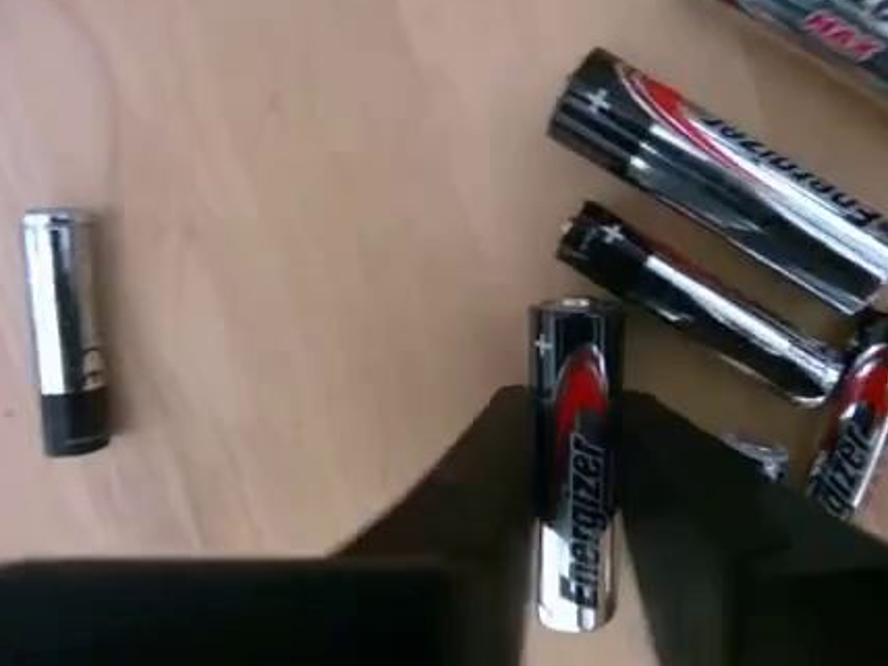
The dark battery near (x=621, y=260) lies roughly 3.6 cm from the fingertips.
